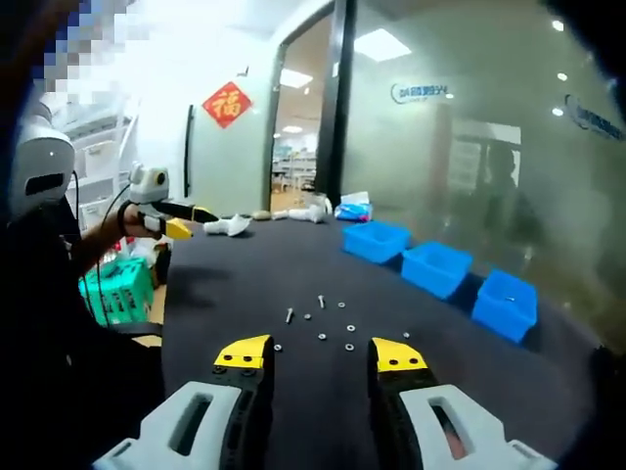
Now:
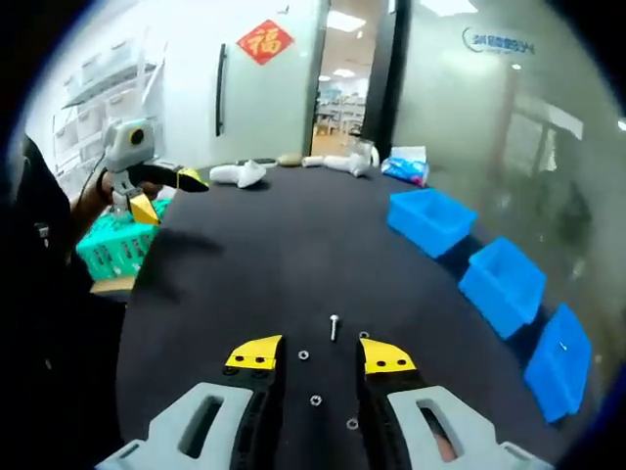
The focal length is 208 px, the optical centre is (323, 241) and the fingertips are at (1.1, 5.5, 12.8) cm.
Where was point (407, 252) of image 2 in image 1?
[362, 266]
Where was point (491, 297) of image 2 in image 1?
[427, 275]
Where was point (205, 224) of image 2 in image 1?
[209, 262]
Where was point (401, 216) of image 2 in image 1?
[354, 242]
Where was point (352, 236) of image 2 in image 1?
[320, 259]
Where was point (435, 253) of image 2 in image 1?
[381, 260]
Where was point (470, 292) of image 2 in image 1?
[411, 276]
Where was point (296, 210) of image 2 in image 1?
[276, 248]
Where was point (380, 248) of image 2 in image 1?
[342, 267]
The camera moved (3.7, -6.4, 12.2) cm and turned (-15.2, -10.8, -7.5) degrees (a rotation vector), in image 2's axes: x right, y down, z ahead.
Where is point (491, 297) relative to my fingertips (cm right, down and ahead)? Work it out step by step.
Match in image 1: (427, 275)
Lens distortion: too large to triangulate
Depth by eye ≈ 18.5 cm
Right of the camera ≈ 20.6 cm
Down from the camera ≈ 6.8 cm
From the fingertips = (right, down, depth) - fingertips = (20.6, 6.8, 18.5) - (1.1, 5.5, 12.8) = (19.5, 1.3, 5.7) cm
Would the fingertips close on that exact spot? no
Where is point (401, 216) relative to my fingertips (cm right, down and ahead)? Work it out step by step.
Match in image 1: (354, 242)
Lens distortion: too large to triangulate
Depth by eye ≈ 31.3 cm
Right of the camera ≈ 12.5 cm
Down from the camera ≈ -3.9 cm
From the fingertips = (right, down, depth) - fingertips = (12.5, -3.9, 31.3) - (1.1, 5.5, 12.8) = (11.4, -9.4, 18.5) cm
Would the fingertips close on that exact spot? no
